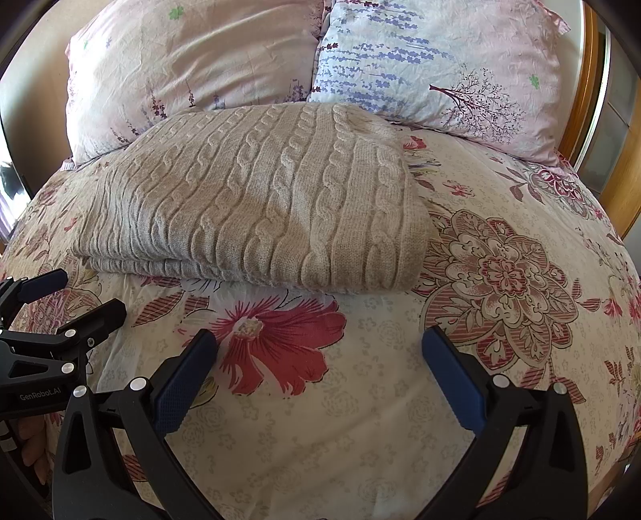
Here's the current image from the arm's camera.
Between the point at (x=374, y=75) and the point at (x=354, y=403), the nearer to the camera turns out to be the point at (x=354, y=403).
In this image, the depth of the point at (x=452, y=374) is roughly 3.0 inches.
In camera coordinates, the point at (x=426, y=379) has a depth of 3.7 inches.
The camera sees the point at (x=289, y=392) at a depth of 3.7 inches.
